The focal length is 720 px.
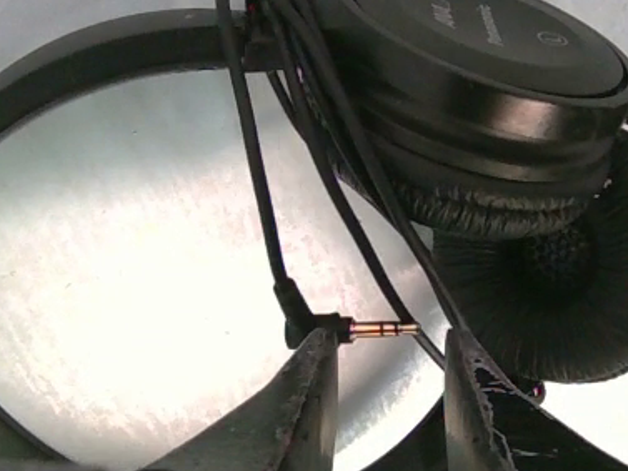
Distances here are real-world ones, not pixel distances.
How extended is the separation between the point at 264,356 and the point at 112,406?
4.1 centimetres

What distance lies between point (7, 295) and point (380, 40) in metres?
0.105

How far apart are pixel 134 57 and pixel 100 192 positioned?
46 millimetres

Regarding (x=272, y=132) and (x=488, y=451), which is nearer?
(x=488, y=451)

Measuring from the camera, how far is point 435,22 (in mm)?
137

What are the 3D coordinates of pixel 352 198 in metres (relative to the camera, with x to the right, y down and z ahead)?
(0.011, -0.010, 0.192)

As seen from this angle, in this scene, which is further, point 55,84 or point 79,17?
point 79,17

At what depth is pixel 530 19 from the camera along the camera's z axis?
149 millimetres

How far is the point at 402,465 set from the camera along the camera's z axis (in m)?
0.215

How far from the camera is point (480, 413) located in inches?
3.76

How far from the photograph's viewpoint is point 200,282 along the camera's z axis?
0.189m

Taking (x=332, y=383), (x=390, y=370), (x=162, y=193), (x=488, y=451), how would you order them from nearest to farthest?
1. (x=488, y=451)
2. (x=332, y=383)
3. (x=162, y=193)
4. (x=390, y=370)

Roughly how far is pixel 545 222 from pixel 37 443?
136 millimetres

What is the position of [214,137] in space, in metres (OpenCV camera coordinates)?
(-0.023, -0.023, 0.176)

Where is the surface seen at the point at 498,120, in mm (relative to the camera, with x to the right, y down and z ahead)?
(33, -21, 125)

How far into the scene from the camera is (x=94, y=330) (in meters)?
0.183

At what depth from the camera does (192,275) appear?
7.38 inches

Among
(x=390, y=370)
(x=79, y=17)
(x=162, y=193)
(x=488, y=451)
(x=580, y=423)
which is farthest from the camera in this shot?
(x=580, y=423)

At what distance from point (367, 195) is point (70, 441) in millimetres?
111

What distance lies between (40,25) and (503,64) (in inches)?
3.69

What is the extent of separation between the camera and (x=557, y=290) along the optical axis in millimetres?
169

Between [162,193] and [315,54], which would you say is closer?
[315,54]

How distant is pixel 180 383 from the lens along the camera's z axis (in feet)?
0.649
